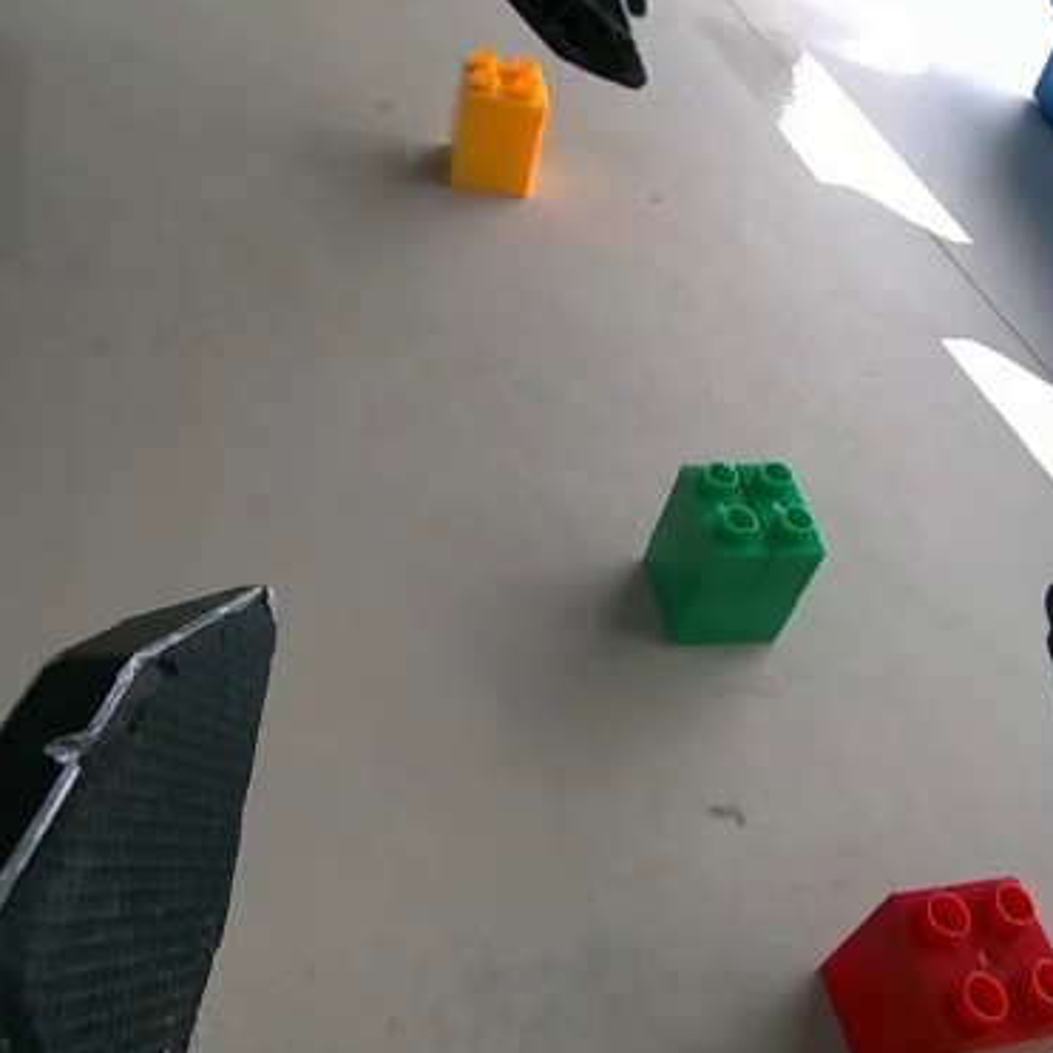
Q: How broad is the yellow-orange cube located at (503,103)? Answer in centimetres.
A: About 3.0 centimetres, judging by the image.
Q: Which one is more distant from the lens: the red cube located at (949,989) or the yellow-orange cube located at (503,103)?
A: The farther one is the yellow-orange cube.
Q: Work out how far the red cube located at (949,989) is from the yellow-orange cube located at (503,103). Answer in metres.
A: I get 0.295 metres.
